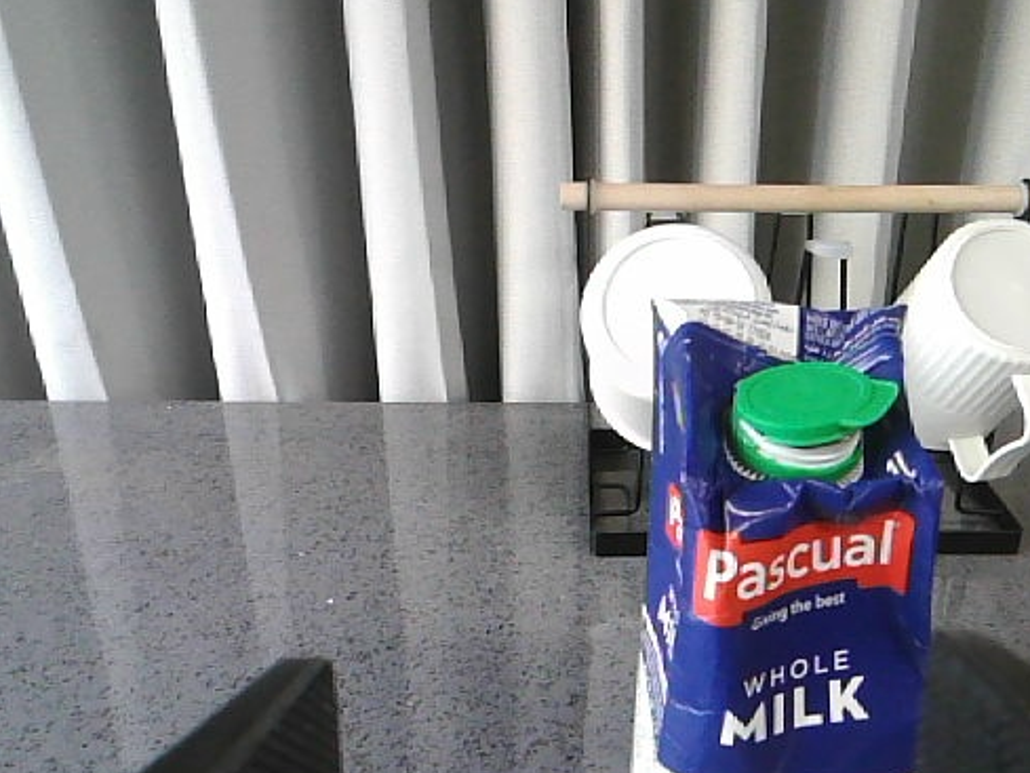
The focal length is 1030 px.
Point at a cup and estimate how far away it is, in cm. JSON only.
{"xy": [1001, 306], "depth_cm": 45.7}
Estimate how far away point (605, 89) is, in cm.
60.8
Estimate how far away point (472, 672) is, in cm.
44.3
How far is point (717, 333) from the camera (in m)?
0.243
